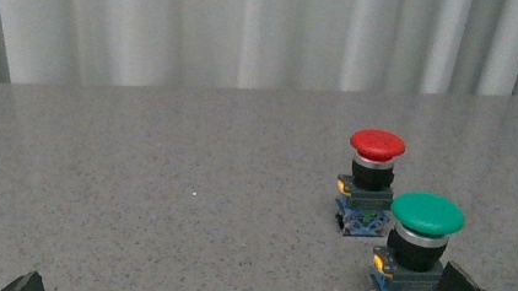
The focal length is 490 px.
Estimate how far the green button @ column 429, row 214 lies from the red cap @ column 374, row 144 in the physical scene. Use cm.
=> Approximately 9.1 centimeters.
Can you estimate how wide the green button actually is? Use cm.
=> Approximately 3.5 centimeters.
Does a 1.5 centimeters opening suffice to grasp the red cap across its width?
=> No.
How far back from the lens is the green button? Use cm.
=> Approximately 26.5 centimeters.
